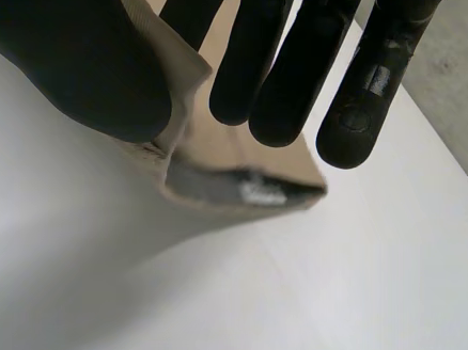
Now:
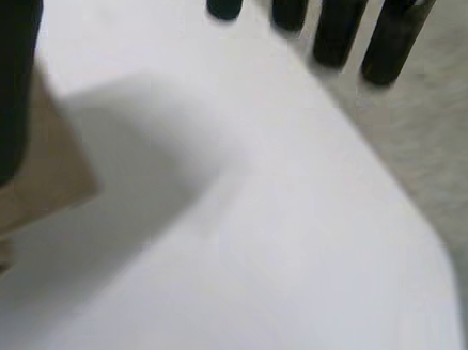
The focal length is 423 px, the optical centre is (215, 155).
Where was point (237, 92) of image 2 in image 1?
[383, 158]
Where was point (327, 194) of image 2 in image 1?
[442, 234]
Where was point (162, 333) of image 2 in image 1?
[341, 277]
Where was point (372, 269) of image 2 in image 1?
out of view
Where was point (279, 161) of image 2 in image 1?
[408, 206]
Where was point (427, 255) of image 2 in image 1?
out of view
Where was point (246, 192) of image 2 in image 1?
[385, 221]
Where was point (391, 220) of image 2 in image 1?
out of view
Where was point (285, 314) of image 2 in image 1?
[403, 293]
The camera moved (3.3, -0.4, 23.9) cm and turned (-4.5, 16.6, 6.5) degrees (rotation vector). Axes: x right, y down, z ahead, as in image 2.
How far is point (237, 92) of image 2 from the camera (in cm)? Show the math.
In image 1: (383, 158)
Lens distortion: small
With the camera's turn undone = (383, 158) rotated by (4.5, -16.6, -6.5) degrees = (251, 114)
Shift in y = 114 − 92 = 22 px
Pixels from centre = 114 − 155 = -41 px
Depth = (focal length × move down − pixels from centre × move ahead) ÷ shift = (423 × (-0.4) − (-41) × 23.9) ÷ 22 = (-169.2 − (-979.9)) ÷ 22 = 810.7 ÷ 22 = 36.9 cm
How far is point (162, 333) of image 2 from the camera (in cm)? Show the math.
In image 1: (341, 277)
Lens distortion: small
With the camera's turn undone = (341, 277) rotated by (4.5, -16.6, -6.5) degrees = (224, 230)
Shift in y = 230 − 333 = -103 px
Pixels from centre = 230 − 155 = 75 px
Depth = (focal length × move down − pixels from centre × move ahead) ÷ shift = (423 × (-0.4) − 75 × 23.9) ÷ (-103) = (-169.2 − 1792.5) ÷ (-103) = -1961.7 ÷ (-103) = 19.0 cm
